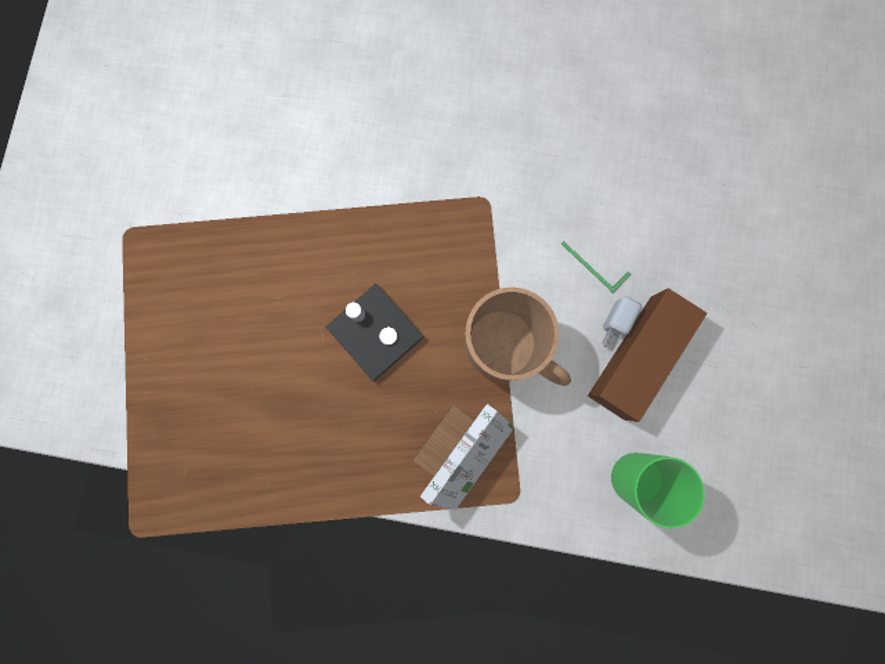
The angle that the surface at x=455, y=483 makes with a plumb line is 24 deg.
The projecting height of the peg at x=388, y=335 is 6 millimetres.
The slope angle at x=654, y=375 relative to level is 0 deg.
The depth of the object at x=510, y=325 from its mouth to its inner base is 102 millimetres.
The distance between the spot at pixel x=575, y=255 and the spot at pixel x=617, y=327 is 99 millimetres.
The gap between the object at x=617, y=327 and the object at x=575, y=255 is 10 millimetres.
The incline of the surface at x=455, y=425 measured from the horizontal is 0 deg.
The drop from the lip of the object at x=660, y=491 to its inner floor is 89 millimetres.
